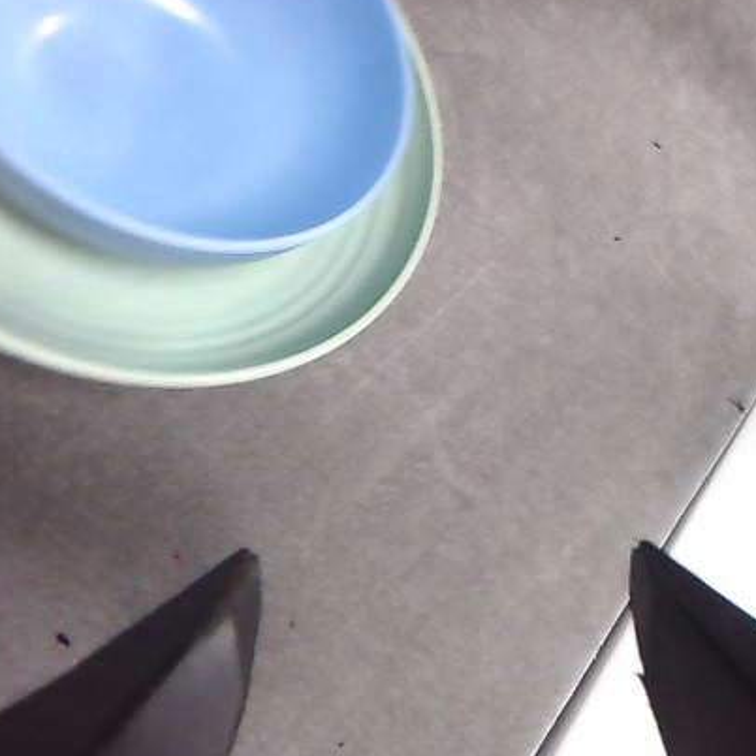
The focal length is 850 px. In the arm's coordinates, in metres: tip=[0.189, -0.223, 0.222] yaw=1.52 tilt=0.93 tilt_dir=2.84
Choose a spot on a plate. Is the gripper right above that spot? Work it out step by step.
Plate: pixel (173, 316)
Spot straight below the gripper: (260, 742)
Error right in the picture ~ -0.052 m
Error up in the picture ~ 0.131 m
Picture right, in the arm's axes = (cos(yaw), sin(yaw)) = (cos(1.52), sin(1.52)) = (0.051, 0.999)
Picture up, in the arm's axes = (-sin(yaw), cos(yaw)) = (-0.999, 0.051)
Move = error right * picture right + error up * picture up = -0.052 * (0.051, 0.999) + 0.131 * (-0.999, 0.051) = (-0.134, -0.045) m
Target = tip + move = (0.189, -0.223) + (-0.134, -0.045) = (0.055, -0.268) m
Length of the move = sqrt((-0.134)**2 + (-0.045)**2) = 0.141 m
Lined up (within 0.02 m)? 0.141 >= 0.02, so no
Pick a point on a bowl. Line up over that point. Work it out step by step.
Bowl: pixel (155, 72)
Spot straight below the gripper: (260, 742)
Error right in the picture ~ -0.073 m
Error up in the picture ~ 0.221 m
Picture right, in the arm's axes = (cos(yaw), sin(yaw)) = (cos(1.52), sin(1.52)) = (0.051, 0.999)
Picture up, in the arm's axes = (-sin(yaw), cos(yaw)) = (-0.999, 0.051)
Move = error right * picture right + error up * picture up = -0.073 * (0.051, 0.999) + 0.221 * (-0.999, 0.051) = (-0.225, -0.062) m
Target = tip + move = (0.189, -0.223) + (-0.225, -0.062) = (-0.036, -0.285) m
Length of the move = sqrt((-0.225)**2 + (-0.062)**2) = 0.233 m
Lined up before moving (within 0.02 m)? 0.233 >= 0.02, so no
